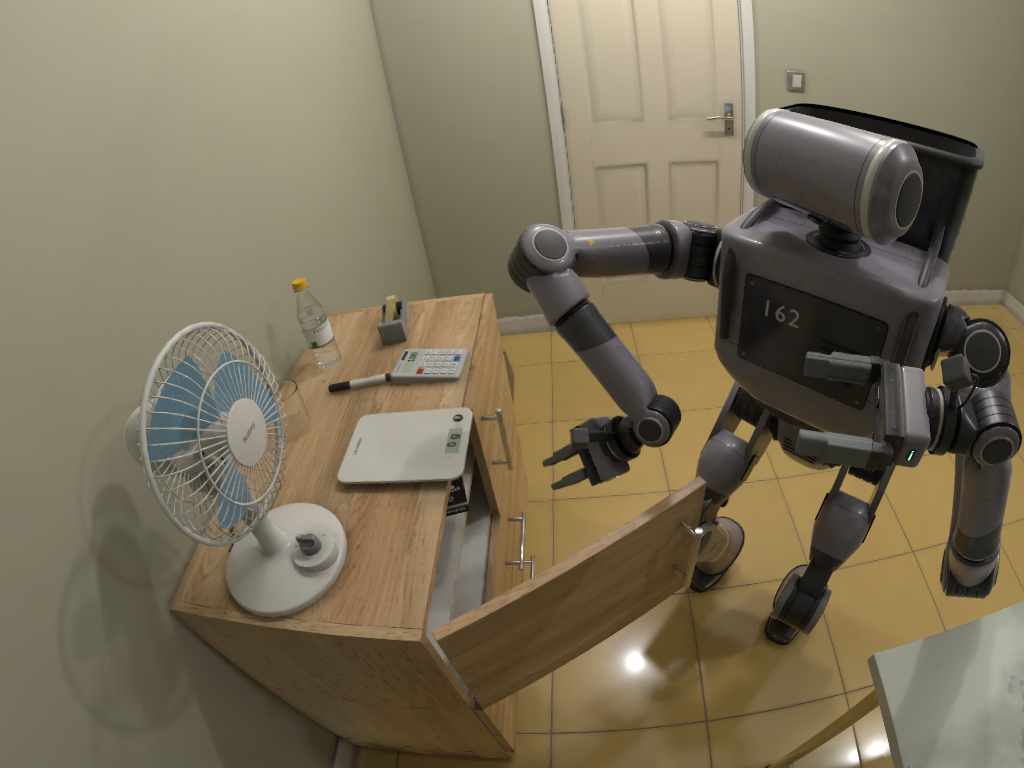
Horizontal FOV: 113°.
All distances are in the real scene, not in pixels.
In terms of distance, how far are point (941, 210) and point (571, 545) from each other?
137.2 cm

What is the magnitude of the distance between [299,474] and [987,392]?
3.296 feet

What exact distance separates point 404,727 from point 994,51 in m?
3.589

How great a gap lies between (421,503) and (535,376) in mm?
1579

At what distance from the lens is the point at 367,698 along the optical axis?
2.604 feet

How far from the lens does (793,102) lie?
5.888ft

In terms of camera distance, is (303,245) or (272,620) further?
(303,245)

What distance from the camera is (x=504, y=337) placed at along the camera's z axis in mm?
2618

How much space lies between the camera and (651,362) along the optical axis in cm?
228.1

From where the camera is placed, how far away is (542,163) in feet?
6.843

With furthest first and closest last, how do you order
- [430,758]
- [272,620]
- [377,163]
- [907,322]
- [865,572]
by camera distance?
1. [377,163]
2. [865,572]
3. [430,758]
4. [272,620]
5. [907,322]

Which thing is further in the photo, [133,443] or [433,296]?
[433,296]

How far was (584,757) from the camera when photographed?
1055 mm

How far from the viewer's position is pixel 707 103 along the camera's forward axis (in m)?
1.862

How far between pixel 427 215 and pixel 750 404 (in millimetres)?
1720

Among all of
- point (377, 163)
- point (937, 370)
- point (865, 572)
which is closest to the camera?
point (865, 572)

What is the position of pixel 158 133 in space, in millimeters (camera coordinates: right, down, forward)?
(-615, -436, 681)

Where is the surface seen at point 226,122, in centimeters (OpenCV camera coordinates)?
(-59.9, -54.8, 87.6)

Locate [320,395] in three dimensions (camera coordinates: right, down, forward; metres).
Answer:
(-0.406, 0.024, 1.049)

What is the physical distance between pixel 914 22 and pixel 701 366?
6.575 feet

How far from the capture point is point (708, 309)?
2.480 meters

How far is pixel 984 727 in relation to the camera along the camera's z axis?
361 millimetres
